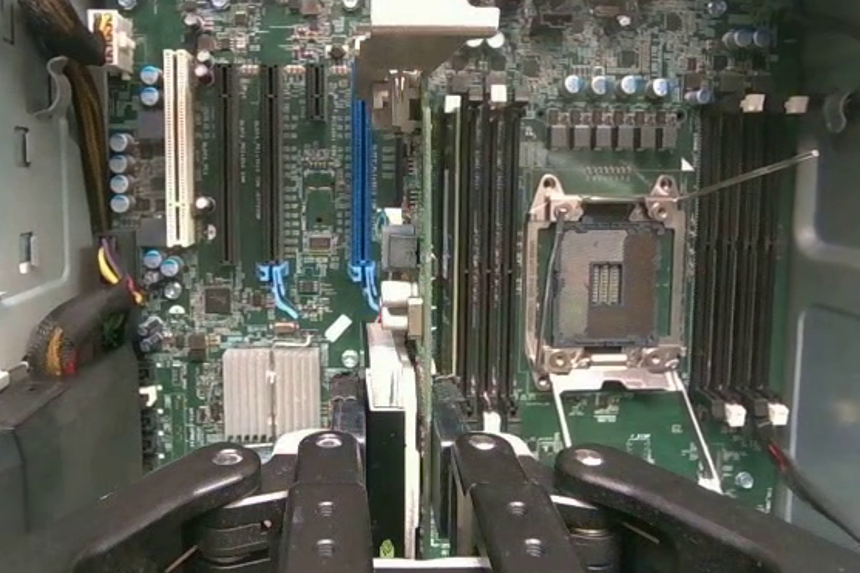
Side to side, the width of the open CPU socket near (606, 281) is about 0.077 meters.
